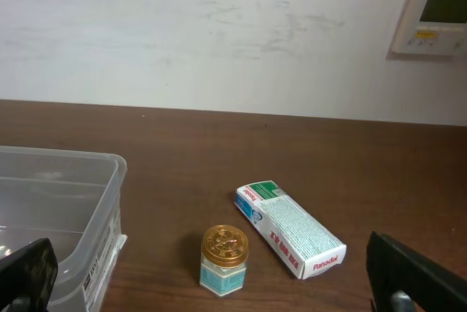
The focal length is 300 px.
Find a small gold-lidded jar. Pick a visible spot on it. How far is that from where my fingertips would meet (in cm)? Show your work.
Where the fingertips would meet: pixel (198, 255), depth: about 9.5 cm
Small gold-lidded jar: pixel (224, 246), depth: about 24.9 cm
Ahead = object depth - fingertip depth = 24.9 - 9.5 = 15.4 cm
Right of the fingertips: about 2.2 cm
Down from the fingertips: about 4.9 cm
Total distance = sqrt(ahead^2 + right^2 + down^2) = sqrt(15.4^2 + 2.2^2 + 4.9^2) = 16.3 cm
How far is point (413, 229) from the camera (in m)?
0.350
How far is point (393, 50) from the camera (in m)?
0.544
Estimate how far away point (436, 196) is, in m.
0.408
